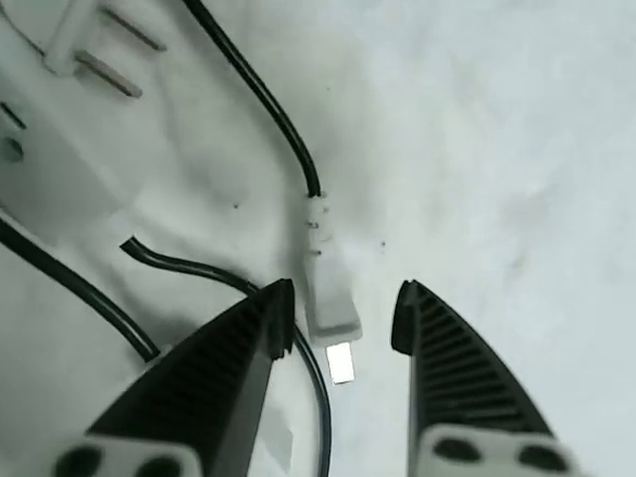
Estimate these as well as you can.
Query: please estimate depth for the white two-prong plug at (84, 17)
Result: Depth: 10.6 cm.
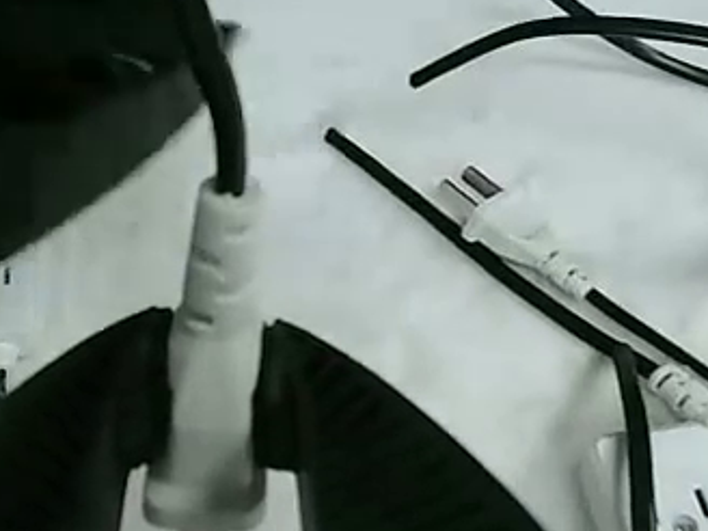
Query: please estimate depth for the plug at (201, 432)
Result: Depth: 12.7 cm.
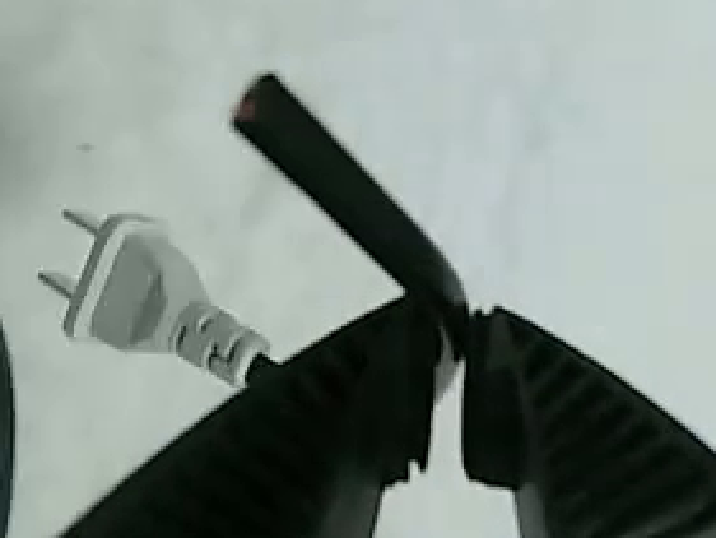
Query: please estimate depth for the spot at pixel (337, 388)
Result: Depth: 11.9 cm.
